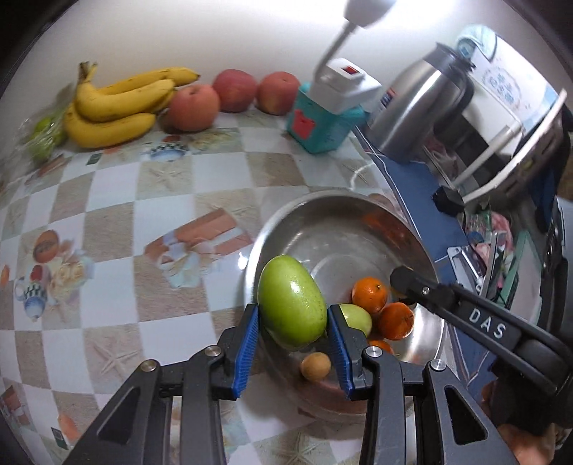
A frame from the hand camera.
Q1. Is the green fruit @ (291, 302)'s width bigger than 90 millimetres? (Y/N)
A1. N

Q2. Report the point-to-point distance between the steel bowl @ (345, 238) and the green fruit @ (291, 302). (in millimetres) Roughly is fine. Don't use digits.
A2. One hundred fifty-nine millimetres

